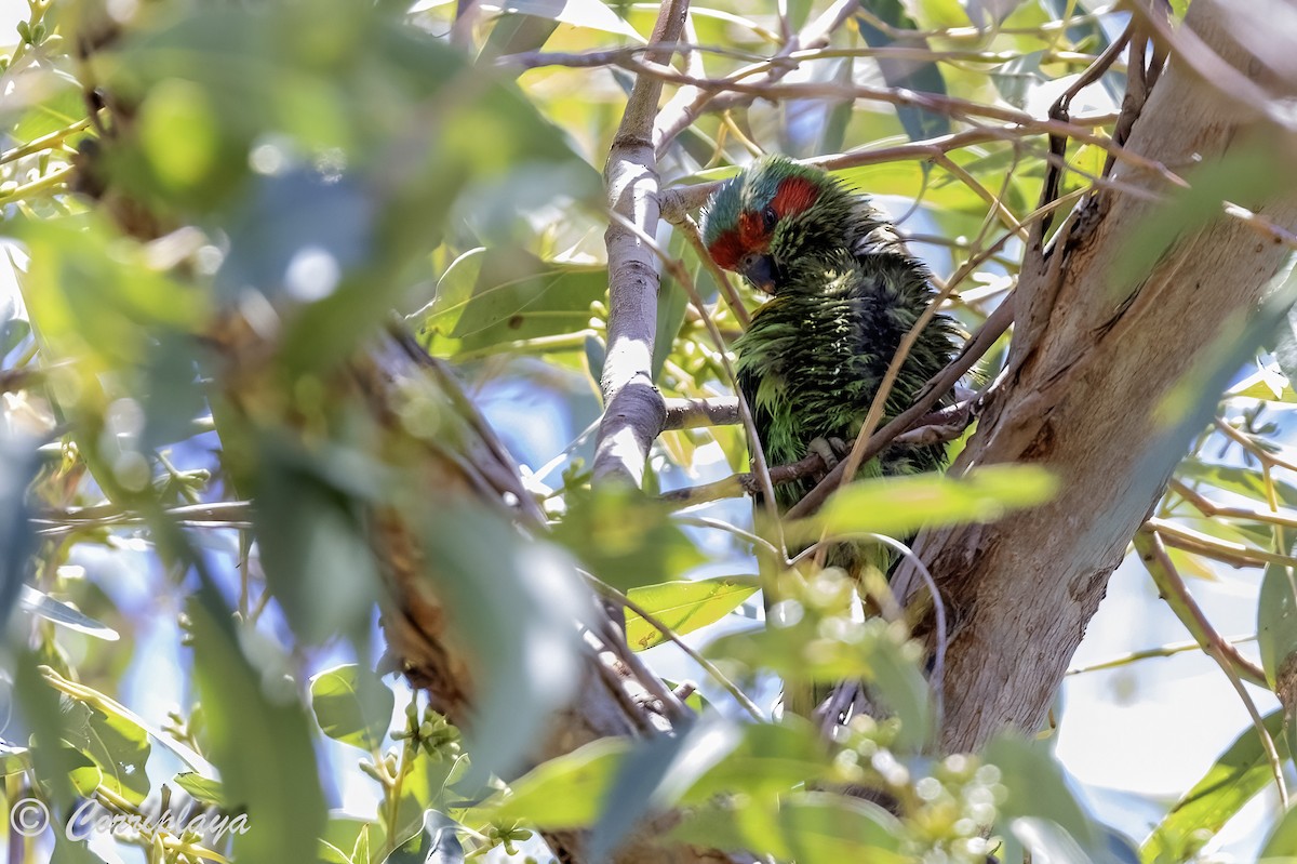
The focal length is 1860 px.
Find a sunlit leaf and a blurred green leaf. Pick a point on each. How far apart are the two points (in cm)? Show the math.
Sunlit leaf: pixel (255, 744), depth ~ 49.5 cm
Blurred green leaf: pixel (930, 501), depth ~ 49.0 cm
Gap across the image ~ 19.0 cm
Depth gap = 49.5 - 49.0 = 0.5 cm
Straight-line distance = sqrt(gap across the image**2 + depth gap**2) = sqrt(19.0**2 + 0.5**2) = 19.0 cm
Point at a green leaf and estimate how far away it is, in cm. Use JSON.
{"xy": [505, 627], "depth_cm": 45.5}
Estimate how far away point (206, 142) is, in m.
0.480
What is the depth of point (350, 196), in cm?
47.3
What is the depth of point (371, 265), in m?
0.460
